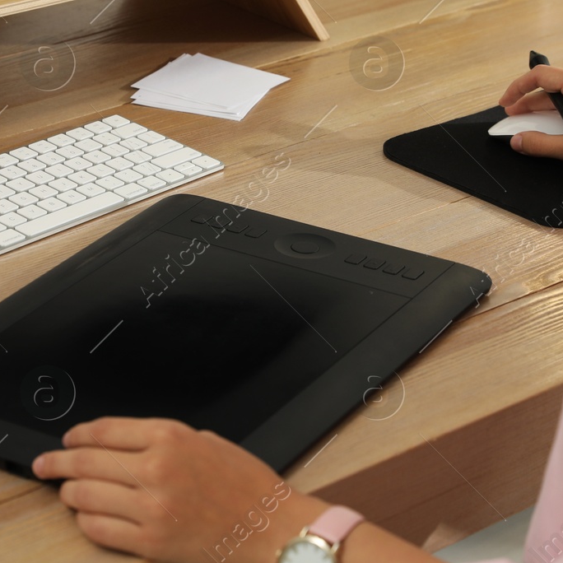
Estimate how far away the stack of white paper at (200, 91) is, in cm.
114.2
